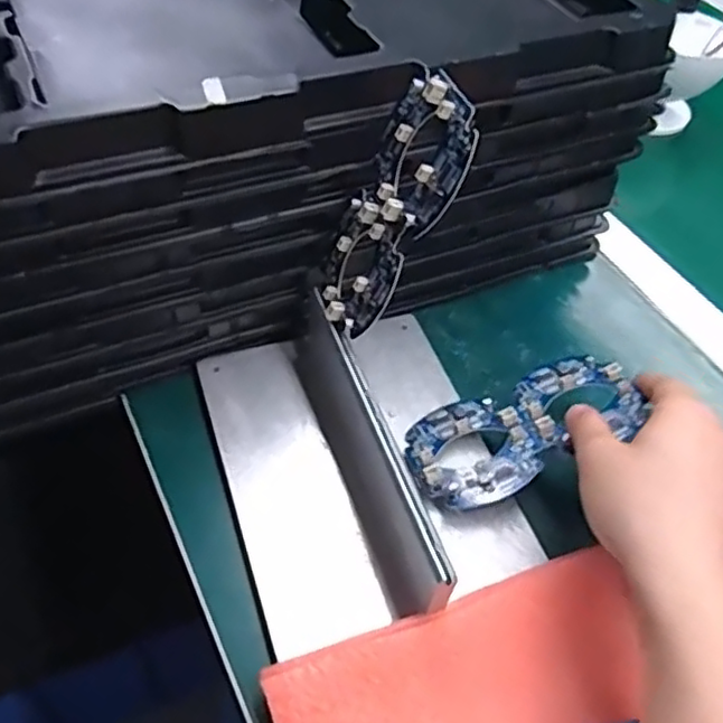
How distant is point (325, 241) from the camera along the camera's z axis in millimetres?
387

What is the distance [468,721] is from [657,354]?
0.275m

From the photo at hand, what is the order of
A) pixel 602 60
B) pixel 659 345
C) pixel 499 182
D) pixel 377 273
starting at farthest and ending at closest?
pixel 659 345 > pixel 499 182 > pixel 602 60 > pixel 377 273

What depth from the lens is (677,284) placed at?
0.532m

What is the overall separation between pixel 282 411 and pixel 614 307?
25.2 cm

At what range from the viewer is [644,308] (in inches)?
19.57

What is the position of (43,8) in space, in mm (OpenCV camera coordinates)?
(-182, -201, 401)

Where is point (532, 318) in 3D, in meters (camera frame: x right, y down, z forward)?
(0.115, -0.029, 0.474)

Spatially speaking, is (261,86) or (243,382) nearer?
(261,86)

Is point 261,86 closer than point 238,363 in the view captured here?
Yes

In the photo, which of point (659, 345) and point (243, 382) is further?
point (659, 345)

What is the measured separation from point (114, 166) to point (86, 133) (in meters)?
0.016

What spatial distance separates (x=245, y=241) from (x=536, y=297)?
22.2 centimetres

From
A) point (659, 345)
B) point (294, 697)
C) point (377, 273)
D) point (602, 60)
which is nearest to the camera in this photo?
point (294, 697)

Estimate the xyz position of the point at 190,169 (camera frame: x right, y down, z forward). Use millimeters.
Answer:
(-77, -86, 316)

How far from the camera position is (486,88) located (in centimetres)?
36.2

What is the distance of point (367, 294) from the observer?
1.123 feet

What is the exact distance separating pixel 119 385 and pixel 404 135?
0.697 ft

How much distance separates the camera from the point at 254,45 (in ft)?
1.280

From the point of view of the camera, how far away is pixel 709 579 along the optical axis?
0.251 m

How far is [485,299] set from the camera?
47.9 centimetres

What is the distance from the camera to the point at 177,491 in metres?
0.377

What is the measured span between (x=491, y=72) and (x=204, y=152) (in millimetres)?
153
